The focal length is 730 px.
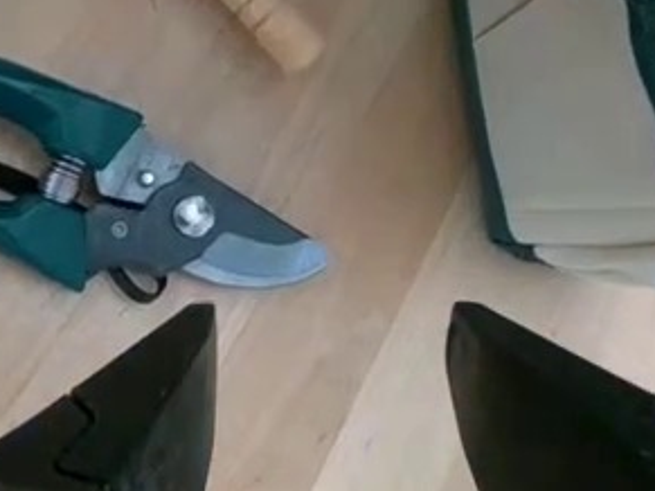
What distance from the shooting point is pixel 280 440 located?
22.7 centimetres

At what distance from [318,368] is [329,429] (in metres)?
0.020

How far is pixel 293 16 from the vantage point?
0.220 meters

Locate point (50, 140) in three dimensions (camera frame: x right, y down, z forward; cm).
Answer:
(-7.2, -2.7, 18.2)

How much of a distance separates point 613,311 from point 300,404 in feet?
0.494

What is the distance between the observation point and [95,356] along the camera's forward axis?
19.9cm

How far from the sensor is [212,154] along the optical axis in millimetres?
222

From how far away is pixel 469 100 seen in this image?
0.897 ft

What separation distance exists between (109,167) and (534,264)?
172 mm

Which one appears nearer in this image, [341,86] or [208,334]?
[208,334]

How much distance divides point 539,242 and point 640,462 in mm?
193

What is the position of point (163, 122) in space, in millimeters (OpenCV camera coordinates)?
(-50, -37, 215)

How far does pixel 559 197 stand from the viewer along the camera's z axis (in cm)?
23.1

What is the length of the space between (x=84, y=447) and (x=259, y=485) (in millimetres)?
168

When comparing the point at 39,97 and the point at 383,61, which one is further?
the point at 383,61

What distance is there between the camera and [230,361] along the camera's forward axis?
0.220 m

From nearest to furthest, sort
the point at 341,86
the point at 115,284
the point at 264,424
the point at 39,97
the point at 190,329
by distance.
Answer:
the point at 190,329
the point at 39,97
the point at 115,284
the point at 264,424
the point at 341,86

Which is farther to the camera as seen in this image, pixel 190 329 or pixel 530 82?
pixel 530 82

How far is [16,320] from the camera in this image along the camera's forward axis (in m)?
0.188

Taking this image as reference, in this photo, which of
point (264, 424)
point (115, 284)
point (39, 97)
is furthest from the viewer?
point (264, 424)

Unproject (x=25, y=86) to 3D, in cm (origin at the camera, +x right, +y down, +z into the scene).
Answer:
(-7.6, -4.0, 17.6)

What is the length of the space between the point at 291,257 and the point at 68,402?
0.499 ft

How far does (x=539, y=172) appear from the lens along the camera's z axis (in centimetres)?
23.6
